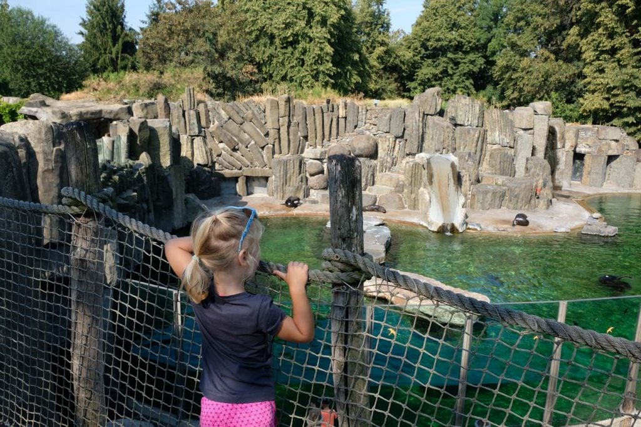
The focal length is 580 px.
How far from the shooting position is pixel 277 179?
1500cm

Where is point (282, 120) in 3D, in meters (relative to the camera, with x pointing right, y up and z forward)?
(-1.05, 2.54, 15.83)

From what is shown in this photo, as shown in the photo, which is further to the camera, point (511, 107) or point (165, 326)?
point (511, 107)

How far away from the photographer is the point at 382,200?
14.2 metres

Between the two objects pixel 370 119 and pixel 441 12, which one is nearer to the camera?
pixel 370 119

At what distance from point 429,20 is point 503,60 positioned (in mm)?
5045

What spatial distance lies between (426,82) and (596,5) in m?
9.80

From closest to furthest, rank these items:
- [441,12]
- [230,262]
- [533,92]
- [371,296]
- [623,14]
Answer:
1. [230,262]
2. [371,296]
3. [623,14]
4. [533,92]
5. [441,12]

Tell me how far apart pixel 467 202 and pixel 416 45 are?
16237 mm

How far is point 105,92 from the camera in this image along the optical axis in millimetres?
18281

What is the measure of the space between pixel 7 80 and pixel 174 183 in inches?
478

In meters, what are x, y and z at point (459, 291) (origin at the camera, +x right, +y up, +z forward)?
(1.71, -0.97, 7.18)

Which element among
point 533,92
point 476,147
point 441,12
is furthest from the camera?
point 441,12

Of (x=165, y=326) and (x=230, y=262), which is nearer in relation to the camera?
(x=230, y=262)

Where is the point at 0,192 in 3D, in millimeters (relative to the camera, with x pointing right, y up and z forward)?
(-1952, 126, 3551)

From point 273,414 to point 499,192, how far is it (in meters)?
12.5

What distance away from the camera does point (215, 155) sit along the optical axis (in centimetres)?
1590

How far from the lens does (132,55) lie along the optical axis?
25.9 meters

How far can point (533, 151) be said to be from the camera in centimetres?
1616

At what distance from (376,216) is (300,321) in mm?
11530

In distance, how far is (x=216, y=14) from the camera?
72.4ft

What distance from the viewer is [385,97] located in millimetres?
27375

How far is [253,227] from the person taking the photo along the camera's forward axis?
67.8 inches
